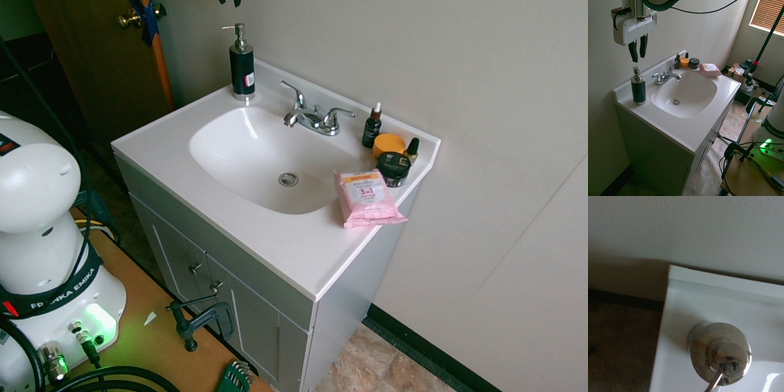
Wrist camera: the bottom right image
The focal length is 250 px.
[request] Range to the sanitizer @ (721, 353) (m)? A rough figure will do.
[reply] 0.21 m
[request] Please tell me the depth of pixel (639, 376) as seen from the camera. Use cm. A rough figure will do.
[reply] 123 cm
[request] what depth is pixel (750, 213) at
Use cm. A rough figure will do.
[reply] 20 cm
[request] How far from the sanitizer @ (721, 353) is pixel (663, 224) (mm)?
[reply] 132 mm
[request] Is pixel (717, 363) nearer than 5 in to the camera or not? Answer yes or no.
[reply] no
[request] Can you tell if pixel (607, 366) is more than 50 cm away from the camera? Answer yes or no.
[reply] yes
